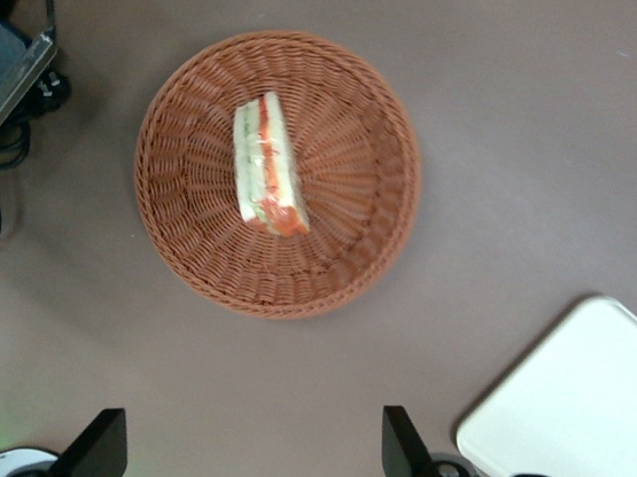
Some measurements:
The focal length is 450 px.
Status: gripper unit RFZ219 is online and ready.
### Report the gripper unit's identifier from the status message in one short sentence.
The gripper unit's identifier is RFZ219.

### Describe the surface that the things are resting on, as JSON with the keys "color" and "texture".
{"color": "grey", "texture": "smooth"}

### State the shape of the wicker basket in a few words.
Round

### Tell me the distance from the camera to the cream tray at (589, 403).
approximately 54.9 cm

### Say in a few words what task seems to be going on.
Picking or placing a sandwich

